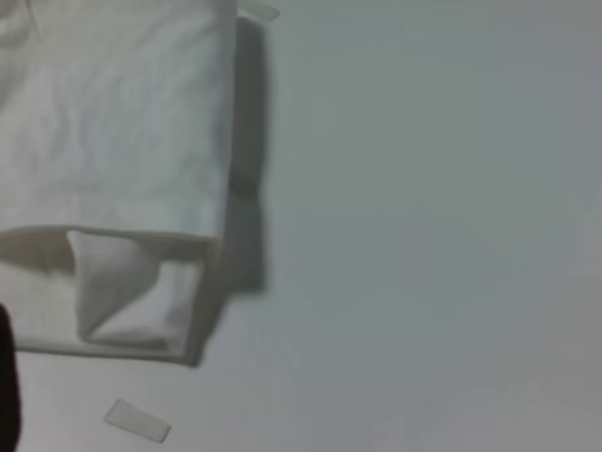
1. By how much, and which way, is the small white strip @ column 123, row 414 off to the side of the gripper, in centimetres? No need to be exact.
left 9
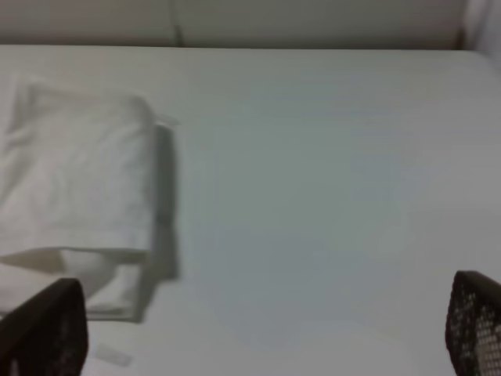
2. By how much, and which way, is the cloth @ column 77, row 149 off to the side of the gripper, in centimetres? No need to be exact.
left 17
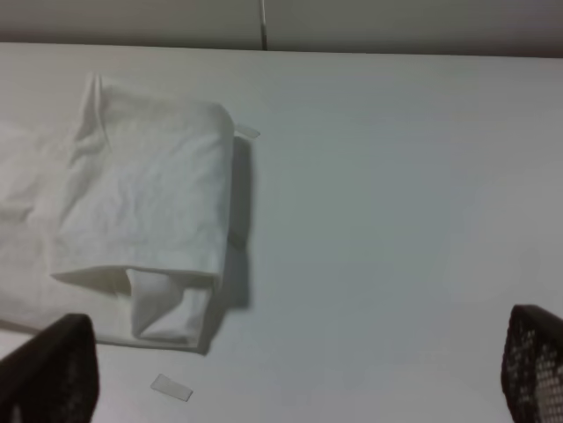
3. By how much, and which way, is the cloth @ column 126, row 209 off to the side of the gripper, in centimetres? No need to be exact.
left 13
